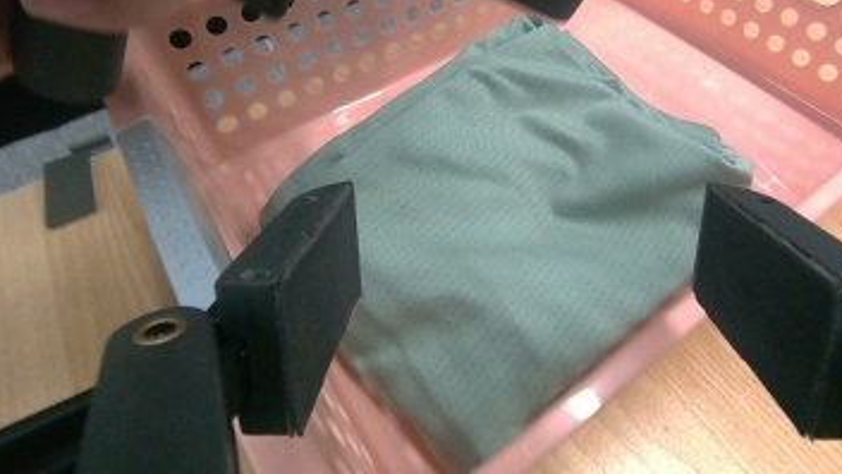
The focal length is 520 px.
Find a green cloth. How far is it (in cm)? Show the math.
Position in the image: (529, 180)
Endpoints: (350, 356), (632, 94)
Apparent size = sqrt((632 - 350)^2 + (356 - 94)^2) = 385 px
Physical size: about 15.2 cm
Distance from the camera = focal length * physical size / apparent size = 520 * 15.2 / 385 = 20.5 cm
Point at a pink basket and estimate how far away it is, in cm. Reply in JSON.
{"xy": [816, 80], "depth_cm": 26.5}
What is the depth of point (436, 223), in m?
0.198
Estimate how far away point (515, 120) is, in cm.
21.6
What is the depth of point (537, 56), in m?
0.224
